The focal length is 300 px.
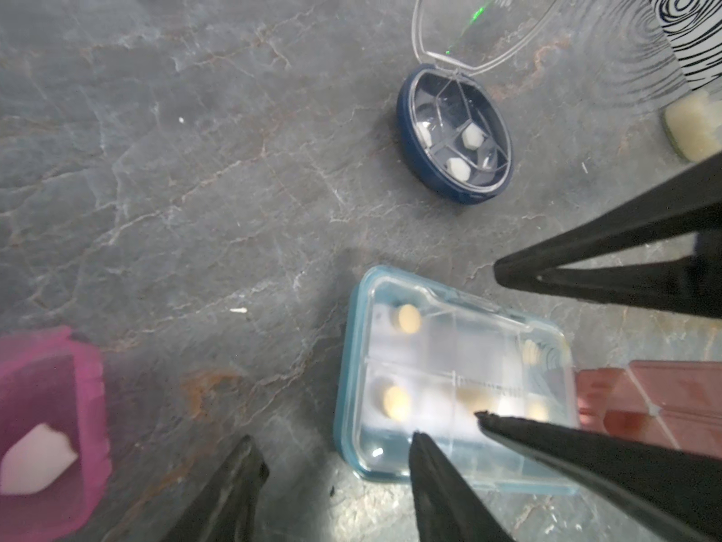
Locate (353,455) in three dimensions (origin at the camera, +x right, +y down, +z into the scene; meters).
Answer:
(-0.003, 0.057, 0.100)

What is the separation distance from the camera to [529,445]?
90 millimetres

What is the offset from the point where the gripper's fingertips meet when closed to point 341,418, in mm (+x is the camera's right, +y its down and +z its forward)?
(2, -5, 8)

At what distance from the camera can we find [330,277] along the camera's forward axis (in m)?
0.125

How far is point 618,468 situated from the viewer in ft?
0.244

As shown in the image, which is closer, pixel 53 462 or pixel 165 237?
pixel 53 462

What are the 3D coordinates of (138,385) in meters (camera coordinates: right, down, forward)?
(-0.068, 0.033, 0.085)

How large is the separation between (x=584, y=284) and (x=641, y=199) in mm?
35

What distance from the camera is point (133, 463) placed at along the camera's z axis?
0.081m

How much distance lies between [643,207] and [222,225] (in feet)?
0.444

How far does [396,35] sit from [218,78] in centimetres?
11.5

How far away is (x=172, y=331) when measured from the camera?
0.093 metres

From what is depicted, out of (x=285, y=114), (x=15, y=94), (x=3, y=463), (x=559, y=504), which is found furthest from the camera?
(x=559, y=504)

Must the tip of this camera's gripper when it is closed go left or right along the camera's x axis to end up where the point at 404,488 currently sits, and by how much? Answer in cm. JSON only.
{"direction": "right", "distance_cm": 2.5}

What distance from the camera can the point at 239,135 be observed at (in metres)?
0.120

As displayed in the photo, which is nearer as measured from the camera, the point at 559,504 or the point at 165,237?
the point at 165,237

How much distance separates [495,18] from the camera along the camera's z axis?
0.245 metres

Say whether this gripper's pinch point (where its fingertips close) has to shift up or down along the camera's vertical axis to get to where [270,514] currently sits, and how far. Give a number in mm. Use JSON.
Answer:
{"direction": "down", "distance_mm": 22}

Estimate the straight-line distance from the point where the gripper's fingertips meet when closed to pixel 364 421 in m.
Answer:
0.018

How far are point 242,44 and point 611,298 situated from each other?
0.181 metres

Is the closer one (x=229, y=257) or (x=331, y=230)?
(x=229, y=257)

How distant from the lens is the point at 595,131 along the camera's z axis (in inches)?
10.93

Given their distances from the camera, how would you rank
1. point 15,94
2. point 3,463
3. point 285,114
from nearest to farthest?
1. point 3,463
2. point 15,94
3. point 285,114

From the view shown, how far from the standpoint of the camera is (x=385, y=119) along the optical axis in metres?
0.162

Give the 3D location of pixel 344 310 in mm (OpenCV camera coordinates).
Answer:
(-8, 15, 125)

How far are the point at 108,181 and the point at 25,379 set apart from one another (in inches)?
2.35

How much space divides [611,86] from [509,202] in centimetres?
23.2
